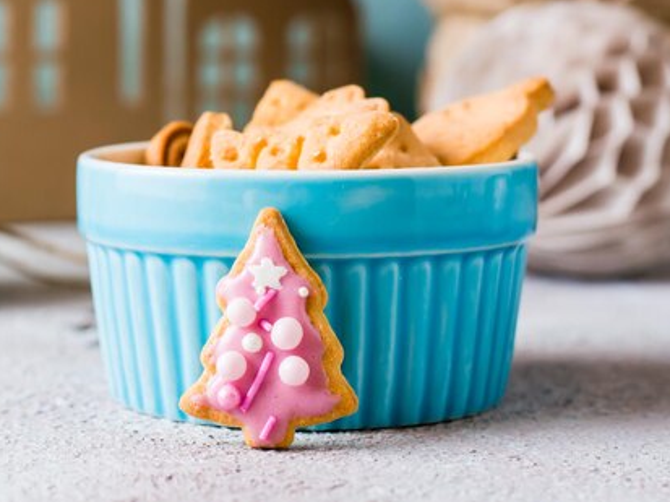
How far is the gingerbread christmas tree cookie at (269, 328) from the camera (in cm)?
47.3
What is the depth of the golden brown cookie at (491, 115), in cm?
51.1
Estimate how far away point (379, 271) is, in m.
0.488
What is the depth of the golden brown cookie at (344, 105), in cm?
50.5
